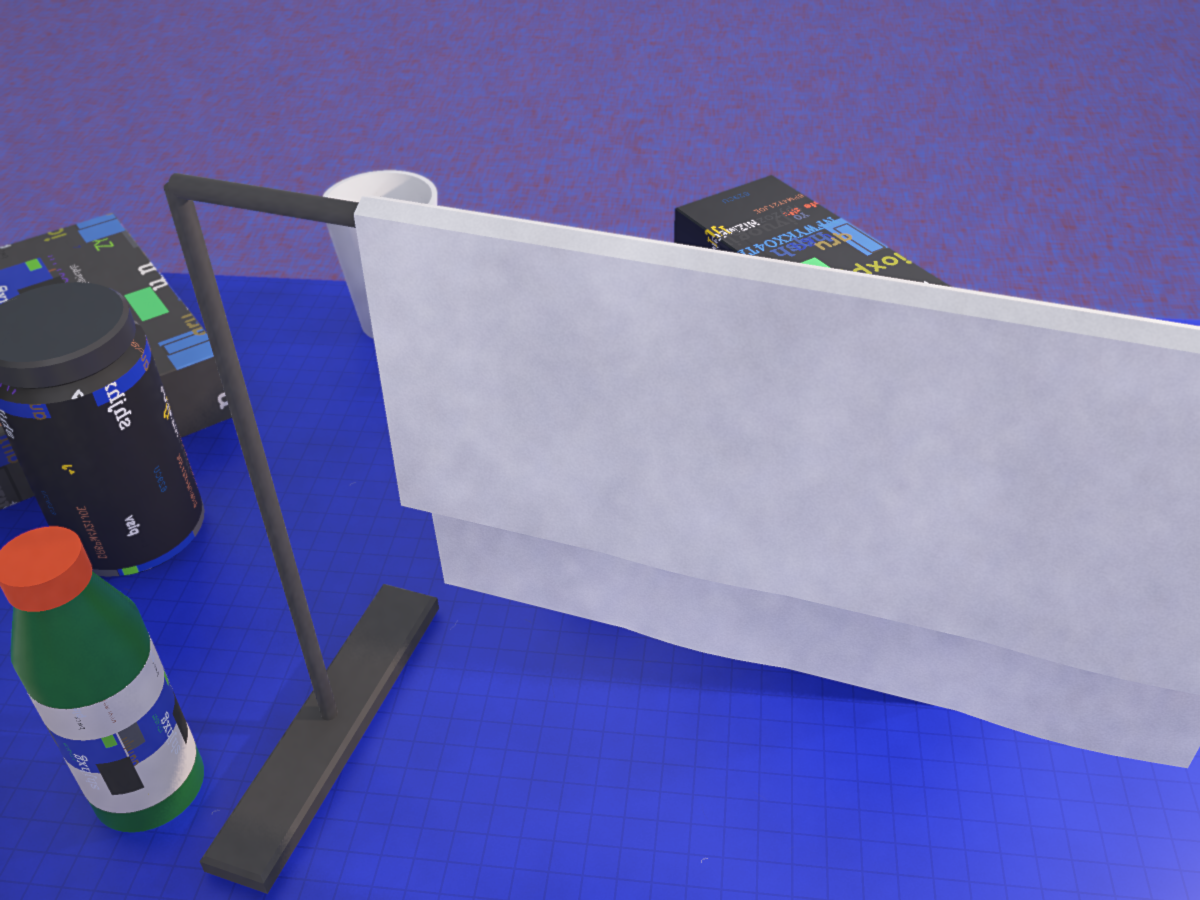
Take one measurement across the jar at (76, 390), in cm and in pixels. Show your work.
Actual span ≈ 14.9 cm
Endpoints: (41, 287), (139, 572)
Span in the image = √((139 - 41)² + (572 - 287)²) = 301 px
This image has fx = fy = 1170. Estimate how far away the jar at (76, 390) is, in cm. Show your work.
Depth = focal length × actual span / span in the image = 1170 × 14.9 / 301 = 57.9 cm
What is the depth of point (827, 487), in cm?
33.0
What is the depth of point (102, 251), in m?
0.765
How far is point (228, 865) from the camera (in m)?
0.468
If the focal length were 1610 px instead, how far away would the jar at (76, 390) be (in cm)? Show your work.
Depth = focal length × actual span / span in the image = 1610 × 14.9 / 301 = 79.7 cm
